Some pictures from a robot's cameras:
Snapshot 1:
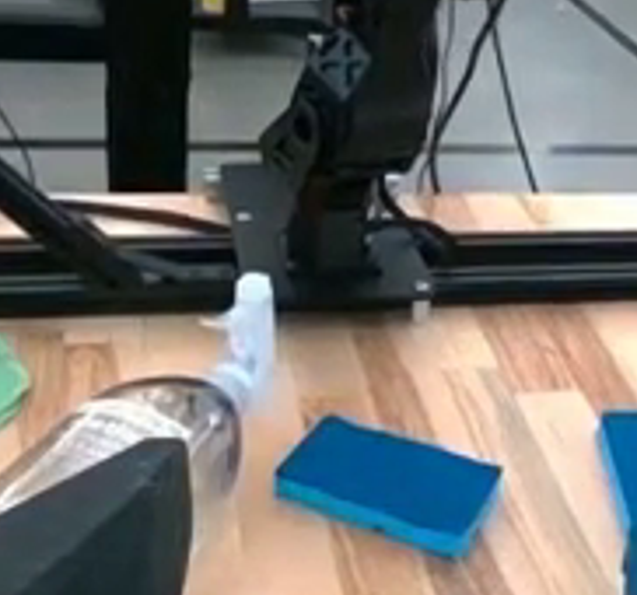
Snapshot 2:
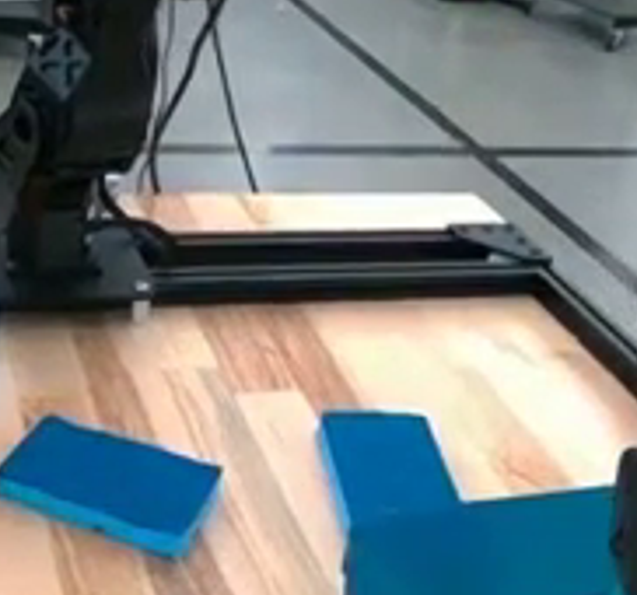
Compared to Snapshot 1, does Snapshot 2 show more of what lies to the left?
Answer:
no
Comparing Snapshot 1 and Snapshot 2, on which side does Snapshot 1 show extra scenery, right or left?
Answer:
left
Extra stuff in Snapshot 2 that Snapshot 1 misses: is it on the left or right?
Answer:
right
